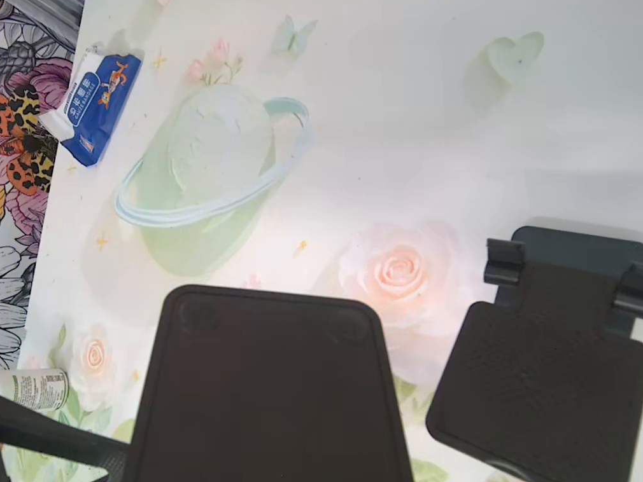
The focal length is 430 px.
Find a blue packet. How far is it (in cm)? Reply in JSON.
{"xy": [84, 119], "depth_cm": 53.7}
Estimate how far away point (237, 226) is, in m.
0.42
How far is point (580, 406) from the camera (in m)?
0.17
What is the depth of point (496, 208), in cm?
29.0
